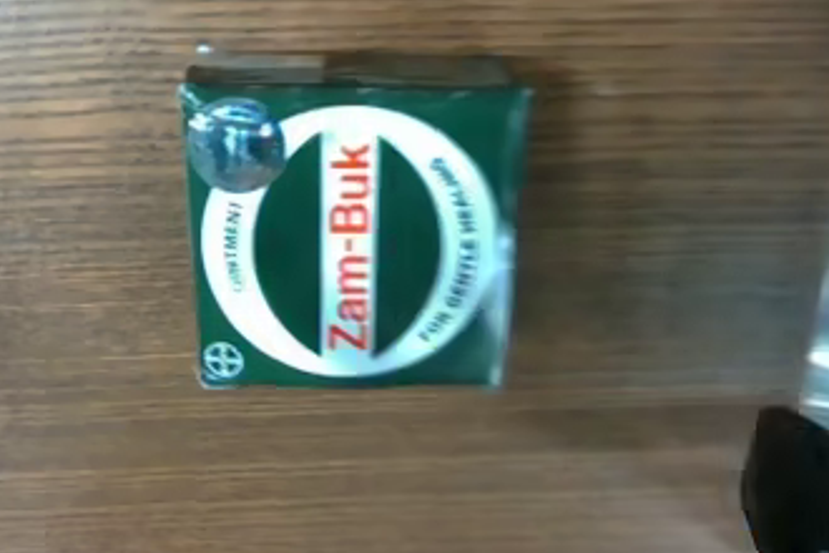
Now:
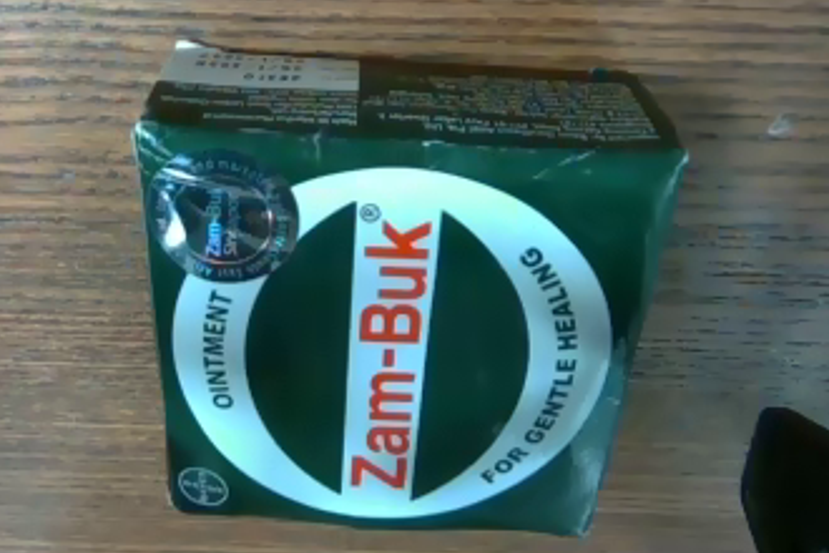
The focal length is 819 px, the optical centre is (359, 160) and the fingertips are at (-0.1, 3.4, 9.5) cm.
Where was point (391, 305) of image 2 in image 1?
[349, 204]
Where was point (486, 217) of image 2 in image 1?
[405, 137]
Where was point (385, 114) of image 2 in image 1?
[339, 76]
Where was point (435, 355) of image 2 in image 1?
[380, 240]
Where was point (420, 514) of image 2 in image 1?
[379, 370]
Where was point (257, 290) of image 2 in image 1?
[260, 197]
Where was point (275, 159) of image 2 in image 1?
[269, 104]
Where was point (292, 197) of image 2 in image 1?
[280, 129]
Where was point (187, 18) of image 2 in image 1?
[204, 32]
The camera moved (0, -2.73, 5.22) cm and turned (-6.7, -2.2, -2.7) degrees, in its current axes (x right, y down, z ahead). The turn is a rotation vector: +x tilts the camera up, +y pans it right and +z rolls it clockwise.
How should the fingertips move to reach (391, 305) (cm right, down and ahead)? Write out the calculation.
Match in image 1: (349, 204)
Lens distortion: small
Corrected for the turn = (349, 204) rotated by (6.7, 2.2, 2.7) degrees = (381, 108)
Parallax in y = 108 - 305 = -197 px
Pixels from centre = 108 - 160 = -52 px
Depth = (focal length * move down - pixels from centre * move ahead) / parallax = (819 * (-2.73) - (-52) * 5.22) / (-197) = (-2235.87 - (-271.44)) / (-197) = -1964.43 / (-197) = 10.0 cm
Right of the camera = (x - centre x) * depth / focal length = (391 - 359) * 10.0 / 819 = 0.4 cm
Down from the camera = (y - centre y) * depth / focal length = (305 - 160) * 10.0 / 819 = 1.8 cm
Offset = (right, down, depth) - fingertips = (0.4, 1.8, 10.0) - (-0.1, 3.4, 9.5) = (0.5, -1.6, 0.5) cm
Between the fingers? maybe
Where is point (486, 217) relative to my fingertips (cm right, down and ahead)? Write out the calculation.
Match in image 1: (405, 137)
Lens distortion: small
Corrected for the turn = (405, 137) rotated by (6.7, 2.2, 2.7) degrees = (441, 43)
Parallax in y = 43 - 217 = -174 px
Pixels from centre = 43 - 160 = -117 px
Depth = (focal length * move down - pixels from centre * move ahead) / parallax = (819 * (-2.73) - (-117) * 5.22) / (-174) = (-2235.87 - (-610.74)) / (-174) = -1625.13 / (-174) = 9.3 cm
Right of the camera = (x - centre x) * depth / focal length = (486 - 359) * 9.3 / 819 = 1.4 cm
Down from the camera = (y - centre y) * depth / focal length = (217 - 160) * 9.3 / 819 = 0.6 cm
Offset = (right, down, depth) - fingertips = (1.4, 0.6, 9.3) - (-0.1, 3.4, 9.5) = (1.5, -2.8, -0.2) cm
Between the fingers? no
